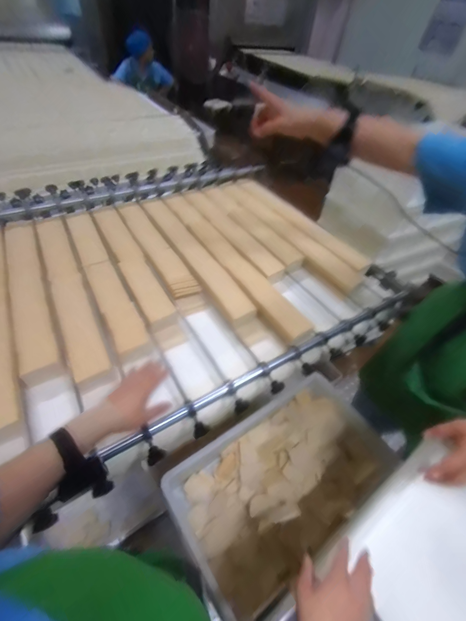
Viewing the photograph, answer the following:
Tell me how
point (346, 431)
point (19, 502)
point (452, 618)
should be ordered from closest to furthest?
point (19, 502) < point (452, 618) < point (346, 431)

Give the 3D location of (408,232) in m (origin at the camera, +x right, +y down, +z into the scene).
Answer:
(0.717, -0.318, 1.200)

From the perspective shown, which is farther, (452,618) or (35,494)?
(452,618)

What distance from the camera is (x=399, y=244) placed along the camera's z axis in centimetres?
125.4

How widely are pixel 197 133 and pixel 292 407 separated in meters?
1.480

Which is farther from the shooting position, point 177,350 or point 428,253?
point 428,253

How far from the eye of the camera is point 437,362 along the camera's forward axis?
668 millimetres

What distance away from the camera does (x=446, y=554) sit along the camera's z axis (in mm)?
566

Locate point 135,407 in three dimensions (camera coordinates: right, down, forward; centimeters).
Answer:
(-17.0, 17.0, 51.1)

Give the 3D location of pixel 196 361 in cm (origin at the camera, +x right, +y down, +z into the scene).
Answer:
(-9.2, 12.9, 74.4)

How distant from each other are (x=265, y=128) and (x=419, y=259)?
120.5cm

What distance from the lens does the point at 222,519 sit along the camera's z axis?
82.3cm

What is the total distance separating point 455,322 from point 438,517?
0.403 metres

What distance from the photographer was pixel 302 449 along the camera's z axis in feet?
3.022

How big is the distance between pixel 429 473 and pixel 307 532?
0.431m

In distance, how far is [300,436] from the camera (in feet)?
3.166

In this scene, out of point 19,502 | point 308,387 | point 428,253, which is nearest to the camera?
point 19,502

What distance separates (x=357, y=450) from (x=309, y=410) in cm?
19.3

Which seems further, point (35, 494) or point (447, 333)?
point (447, 333)

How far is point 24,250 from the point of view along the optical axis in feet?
2.763

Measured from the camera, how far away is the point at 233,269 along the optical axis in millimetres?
863

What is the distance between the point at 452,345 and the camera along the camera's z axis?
0.642 m

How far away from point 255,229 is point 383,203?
525 millimetres
